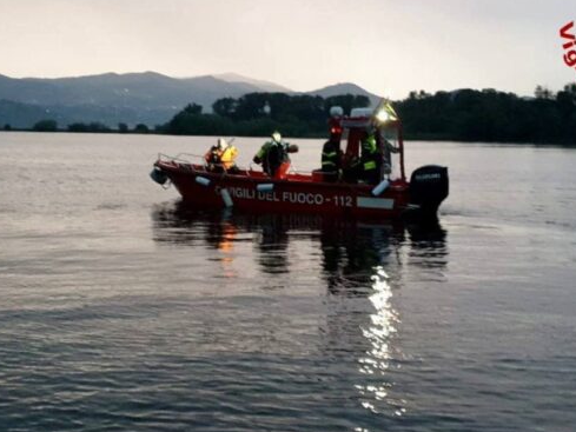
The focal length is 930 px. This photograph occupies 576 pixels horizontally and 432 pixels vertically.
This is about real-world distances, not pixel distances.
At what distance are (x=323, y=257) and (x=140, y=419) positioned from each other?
10157mm

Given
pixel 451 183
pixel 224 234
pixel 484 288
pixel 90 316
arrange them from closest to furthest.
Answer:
pixel 90 316
pixel 484 288
pixel 224 234
pixel 451 183

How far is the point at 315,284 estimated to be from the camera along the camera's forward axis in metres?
14.8

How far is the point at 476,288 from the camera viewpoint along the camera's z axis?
1462 centimetres

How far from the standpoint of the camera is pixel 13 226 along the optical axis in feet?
75.3

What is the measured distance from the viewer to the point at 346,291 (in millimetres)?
14227

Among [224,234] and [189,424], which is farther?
[224,234]

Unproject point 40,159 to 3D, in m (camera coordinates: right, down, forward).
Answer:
(-20.74, -4.74, 78.35)

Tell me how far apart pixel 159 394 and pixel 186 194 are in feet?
65.3

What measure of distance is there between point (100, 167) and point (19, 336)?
173 feet

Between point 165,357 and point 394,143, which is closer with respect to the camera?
point 165,357

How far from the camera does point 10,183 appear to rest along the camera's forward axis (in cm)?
4129

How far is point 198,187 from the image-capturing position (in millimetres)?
27670

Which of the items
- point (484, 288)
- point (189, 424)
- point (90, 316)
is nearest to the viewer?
point (189, 424)

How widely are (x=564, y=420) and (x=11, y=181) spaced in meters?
37.4

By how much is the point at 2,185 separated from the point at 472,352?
3249 cm

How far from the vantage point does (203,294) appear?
44.9ft

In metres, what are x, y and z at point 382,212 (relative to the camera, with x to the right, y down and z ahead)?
(2.47, -0.09, 24.37)

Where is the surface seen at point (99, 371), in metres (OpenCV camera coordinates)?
(-1.89, 1.56, 9.38)

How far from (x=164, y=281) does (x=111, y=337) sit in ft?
13.0

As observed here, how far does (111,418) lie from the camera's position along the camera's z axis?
316 inches

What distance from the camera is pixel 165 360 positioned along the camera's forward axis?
9829 millimetres

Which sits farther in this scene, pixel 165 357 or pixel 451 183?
pixel 451 183
